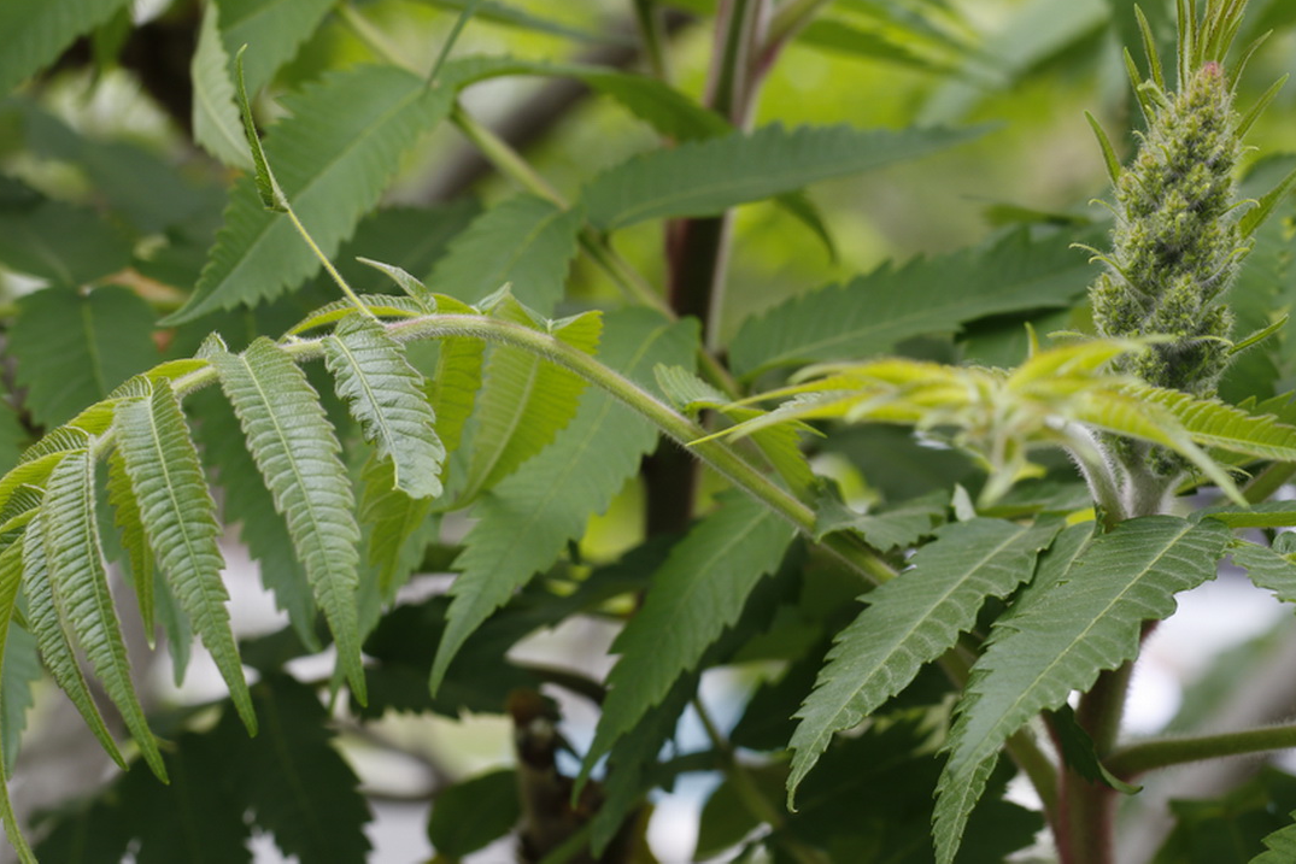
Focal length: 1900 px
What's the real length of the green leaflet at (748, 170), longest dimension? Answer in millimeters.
109 mm
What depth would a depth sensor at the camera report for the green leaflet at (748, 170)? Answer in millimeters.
512 mm
